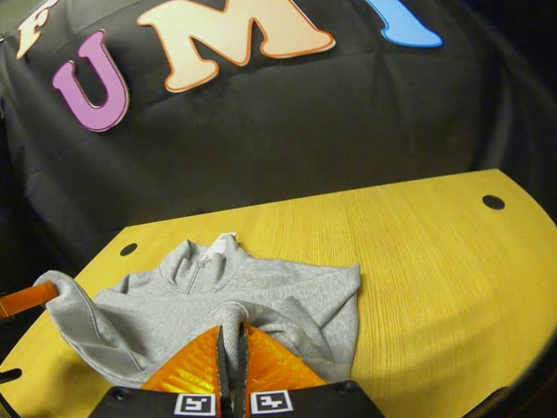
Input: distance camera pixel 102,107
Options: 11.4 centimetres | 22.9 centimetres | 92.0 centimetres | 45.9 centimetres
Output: 45.9 centimetres
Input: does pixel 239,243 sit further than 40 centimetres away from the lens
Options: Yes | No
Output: Yes
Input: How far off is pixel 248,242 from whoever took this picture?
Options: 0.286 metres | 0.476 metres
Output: 0.476 metres
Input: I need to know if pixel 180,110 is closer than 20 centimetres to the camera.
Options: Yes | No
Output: No
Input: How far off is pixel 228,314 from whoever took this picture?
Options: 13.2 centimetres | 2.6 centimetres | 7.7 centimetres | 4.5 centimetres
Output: 13.2 centimetres
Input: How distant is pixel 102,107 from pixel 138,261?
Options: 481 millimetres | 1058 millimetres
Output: 481 millimetres
